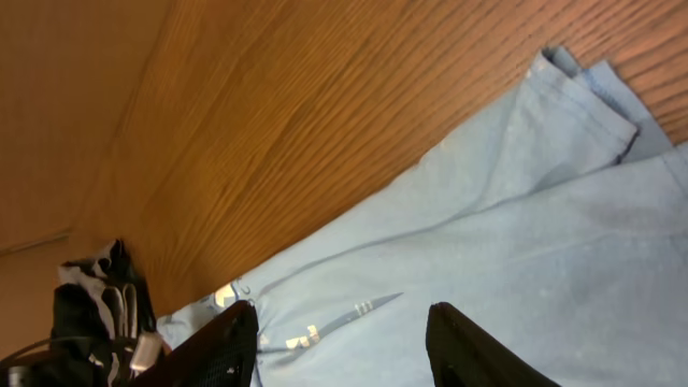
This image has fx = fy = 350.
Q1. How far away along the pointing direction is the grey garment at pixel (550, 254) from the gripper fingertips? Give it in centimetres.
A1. 12.2

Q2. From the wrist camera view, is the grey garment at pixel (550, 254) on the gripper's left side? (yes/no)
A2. no

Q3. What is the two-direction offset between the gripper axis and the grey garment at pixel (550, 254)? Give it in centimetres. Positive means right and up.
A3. (13.9, -6.2)

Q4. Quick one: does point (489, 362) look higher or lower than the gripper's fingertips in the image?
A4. lower

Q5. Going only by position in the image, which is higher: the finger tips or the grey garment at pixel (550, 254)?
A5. the grey garment at pixel (550, 254)

